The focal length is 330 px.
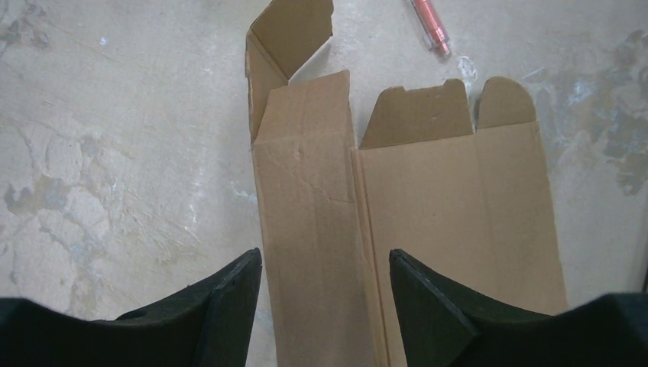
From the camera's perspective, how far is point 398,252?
133 mm

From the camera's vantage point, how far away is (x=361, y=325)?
14.8cm

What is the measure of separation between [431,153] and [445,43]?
0.271ft

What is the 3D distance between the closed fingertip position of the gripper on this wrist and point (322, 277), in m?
0.015

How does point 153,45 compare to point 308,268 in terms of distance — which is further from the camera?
point 153,45

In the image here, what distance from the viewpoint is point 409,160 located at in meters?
0.251

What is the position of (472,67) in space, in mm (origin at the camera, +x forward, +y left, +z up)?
(252, -109, 92)

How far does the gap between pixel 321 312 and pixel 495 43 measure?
235mm

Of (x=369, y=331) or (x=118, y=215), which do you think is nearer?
(x=369, y=331)

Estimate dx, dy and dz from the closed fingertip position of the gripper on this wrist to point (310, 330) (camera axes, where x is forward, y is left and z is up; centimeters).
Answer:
(0.6, 0.7, -4.0)

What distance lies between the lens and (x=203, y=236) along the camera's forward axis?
0.821 ft

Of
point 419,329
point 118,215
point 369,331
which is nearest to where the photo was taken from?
point 419,329

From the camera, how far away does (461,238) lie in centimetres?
25.2

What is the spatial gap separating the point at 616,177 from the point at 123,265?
38.4 centimetres

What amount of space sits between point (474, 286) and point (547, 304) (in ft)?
0.192

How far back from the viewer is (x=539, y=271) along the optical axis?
25.2 cm

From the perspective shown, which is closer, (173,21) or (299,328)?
(299,328)

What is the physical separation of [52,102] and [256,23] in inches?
7.63

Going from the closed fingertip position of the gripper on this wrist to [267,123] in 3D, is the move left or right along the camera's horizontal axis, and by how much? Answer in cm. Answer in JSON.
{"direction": "left", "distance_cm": 2.9}

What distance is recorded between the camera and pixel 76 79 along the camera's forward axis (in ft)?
0.820

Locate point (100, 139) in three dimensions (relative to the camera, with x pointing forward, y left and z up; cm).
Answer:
(25.0, 17.5, 3.7)

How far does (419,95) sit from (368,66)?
1.72 inches

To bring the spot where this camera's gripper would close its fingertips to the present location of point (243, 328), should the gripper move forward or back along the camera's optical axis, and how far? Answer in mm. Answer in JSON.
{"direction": "back", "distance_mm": 40}

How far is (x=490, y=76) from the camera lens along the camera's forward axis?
252 mm

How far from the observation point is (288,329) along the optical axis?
0.516ft

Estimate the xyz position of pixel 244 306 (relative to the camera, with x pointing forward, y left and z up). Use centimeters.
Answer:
(10.9, 2.8, -3.9)

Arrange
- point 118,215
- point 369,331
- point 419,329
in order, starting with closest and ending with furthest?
point 419,329 < point 369,331 < point 118,215
